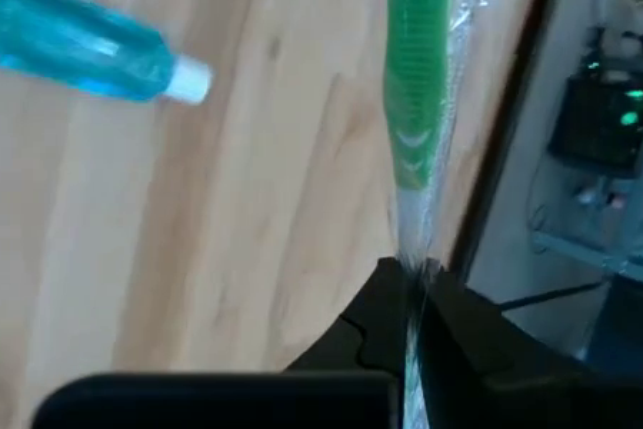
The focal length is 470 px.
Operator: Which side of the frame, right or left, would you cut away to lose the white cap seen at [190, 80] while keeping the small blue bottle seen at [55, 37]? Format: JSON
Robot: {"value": "right"}
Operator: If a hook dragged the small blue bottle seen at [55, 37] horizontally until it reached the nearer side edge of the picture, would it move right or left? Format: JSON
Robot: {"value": "left"}
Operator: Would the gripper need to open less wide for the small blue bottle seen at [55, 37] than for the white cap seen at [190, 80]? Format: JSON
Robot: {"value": "no"}
